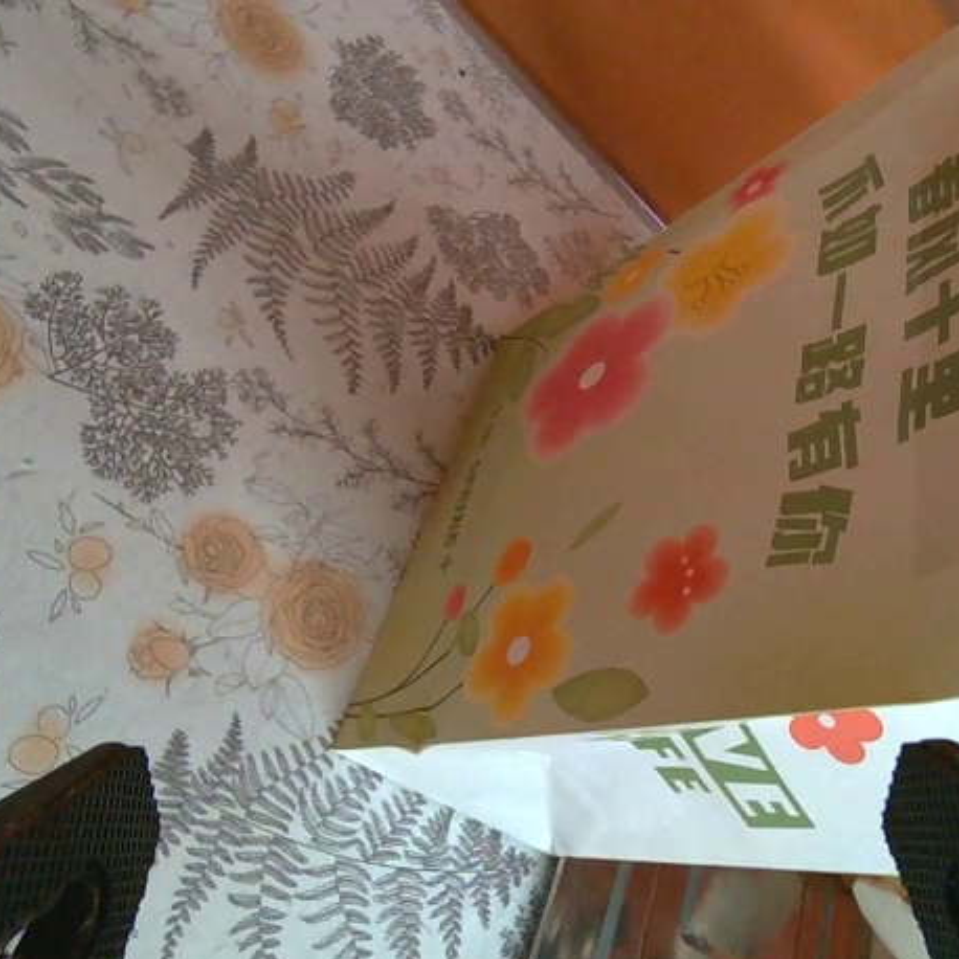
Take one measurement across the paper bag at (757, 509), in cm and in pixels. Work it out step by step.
Physical size ≈ 22.6 cm
Edge pixels: (757, 168), (757, 865)
Apparent size = 865 − 168 = 697 px
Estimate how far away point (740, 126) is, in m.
0.478
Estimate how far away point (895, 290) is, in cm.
19.1
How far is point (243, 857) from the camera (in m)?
0.264
